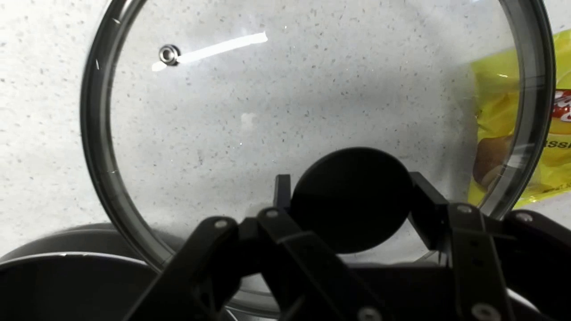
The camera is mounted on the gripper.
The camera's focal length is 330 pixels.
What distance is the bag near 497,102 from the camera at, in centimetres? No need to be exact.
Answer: 26 cm
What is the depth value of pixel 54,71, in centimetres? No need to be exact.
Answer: 25 cm
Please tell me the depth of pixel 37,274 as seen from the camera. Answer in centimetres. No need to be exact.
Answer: 30 cm
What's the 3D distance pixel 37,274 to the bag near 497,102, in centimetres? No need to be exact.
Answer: 43 cm
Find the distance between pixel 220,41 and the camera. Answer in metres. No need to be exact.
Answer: 0.25 m
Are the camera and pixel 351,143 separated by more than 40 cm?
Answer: no
